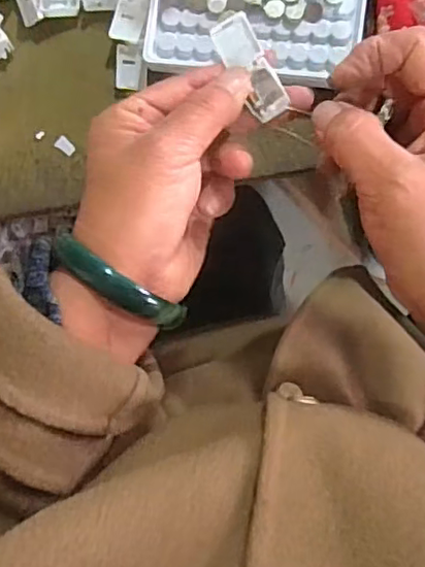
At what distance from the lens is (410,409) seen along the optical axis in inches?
15.21

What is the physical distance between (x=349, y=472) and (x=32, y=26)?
0.34 meters

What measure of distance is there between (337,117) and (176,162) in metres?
0.07

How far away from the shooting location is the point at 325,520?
0.759 ft

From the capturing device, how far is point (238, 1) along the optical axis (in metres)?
0.36

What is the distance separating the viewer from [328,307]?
44.2cm

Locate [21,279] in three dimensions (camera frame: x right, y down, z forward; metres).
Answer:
(-0.085, -0.002, 0.276)

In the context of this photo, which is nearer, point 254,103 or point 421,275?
point 421,275

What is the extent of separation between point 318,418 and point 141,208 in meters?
0.12

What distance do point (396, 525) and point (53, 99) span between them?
1.050ft

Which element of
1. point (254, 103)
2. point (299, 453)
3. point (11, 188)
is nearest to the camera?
point (299, 453)

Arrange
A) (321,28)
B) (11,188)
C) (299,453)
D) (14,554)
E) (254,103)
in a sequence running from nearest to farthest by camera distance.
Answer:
(14,554) < (299,453) < (254,103) < (321,28) < (11,188)

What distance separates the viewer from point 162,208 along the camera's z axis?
261 millimetres

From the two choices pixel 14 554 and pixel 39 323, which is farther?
pixel 39 323

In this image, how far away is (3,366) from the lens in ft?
0.84

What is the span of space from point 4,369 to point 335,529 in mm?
143

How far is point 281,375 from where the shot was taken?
398 mm

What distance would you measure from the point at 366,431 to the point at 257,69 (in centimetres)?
17.0

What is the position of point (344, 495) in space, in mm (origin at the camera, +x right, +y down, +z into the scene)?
(49, 79, 237)

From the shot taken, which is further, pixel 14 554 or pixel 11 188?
pixel 11 188

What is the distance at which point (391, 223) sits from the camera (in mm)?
251

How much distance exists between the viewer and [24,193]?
40.3 centimetres

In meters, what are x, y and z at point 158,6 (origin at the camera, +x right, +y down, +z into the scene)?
(-0.033, -0.171, 0.372)
